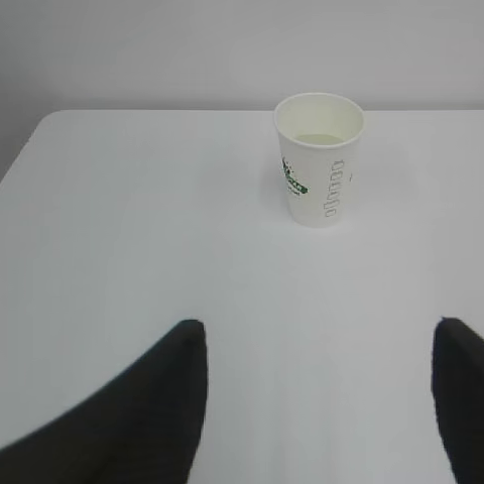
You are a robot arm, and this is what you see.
The breadth of the paper cup is about 71 mm.
Seen from the camera, the paper cup lies at a depth of 436 mm.
The object referred to as the paper cup is roughly 129 mm long.
